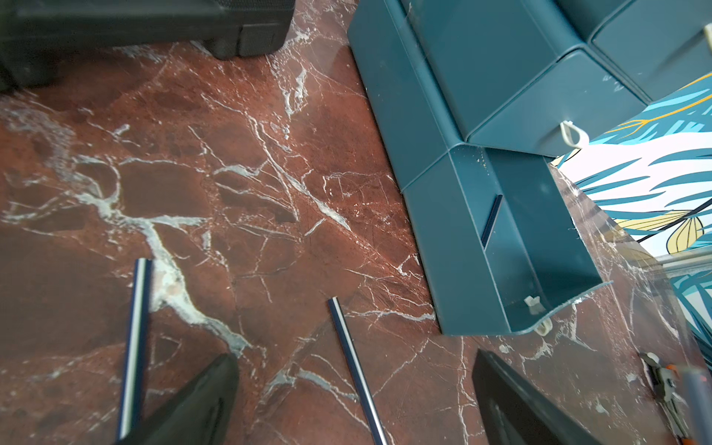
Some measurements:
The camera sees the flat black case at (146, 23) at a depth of 14.1 cm.
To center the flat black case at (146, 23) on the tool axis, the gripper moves 11.9 cm to the left and 11.8 cm up.
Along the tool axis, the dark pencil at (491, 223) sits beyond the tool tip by 19.8 cm.
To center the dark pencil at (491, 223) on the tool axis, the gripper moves 16.0 cm to the right and 4.6 cm down.
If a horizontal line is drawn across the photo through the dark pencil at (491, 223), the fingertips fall below it.
